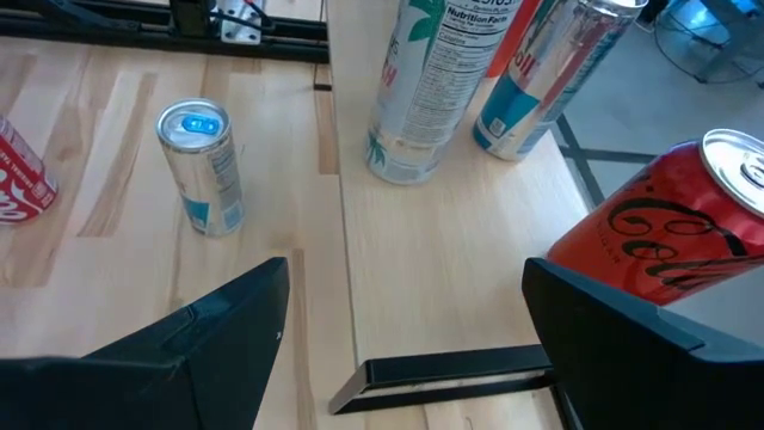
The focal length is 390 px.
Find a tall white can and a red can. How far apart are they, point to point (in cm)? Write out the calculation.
Tall white can: pixel (431, 83), depth ~ 20.8 cm
Red can: pixel (657, 239), depth ~ 18.3 cm
Offset across the image ~ 13.3 cm
Depth offset = 20.8 - 18.3 = 2.5 cm
Total distance = sqrt(offset across the image**2 + depth offset**2) = sqrt(13.3**2 + 2.5**2) = 13.5 cm
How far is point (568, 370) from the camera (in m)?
0.087
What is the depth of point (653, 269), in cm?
19.2
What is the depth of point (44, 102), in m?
0.431
